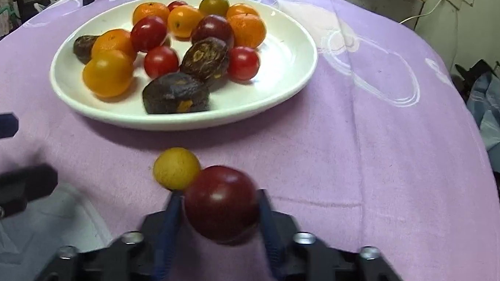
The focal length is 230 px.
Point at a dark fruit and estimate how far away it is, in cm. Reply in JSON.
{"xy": [221, 205], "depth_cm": 9.7}
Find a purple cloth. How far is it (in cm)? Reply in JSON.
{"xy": [375, 156], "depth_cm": 14.6}
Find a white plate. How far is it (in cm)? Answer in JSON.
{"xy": [288, 52], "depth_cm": 20.9}
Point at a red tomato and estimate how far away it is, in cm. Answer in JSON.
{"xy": [243, 67], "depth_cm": 16.8}
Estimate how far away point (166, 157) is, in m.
0.12
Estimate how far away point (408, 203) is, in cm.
12.0
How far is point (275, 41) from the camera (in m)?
0.23
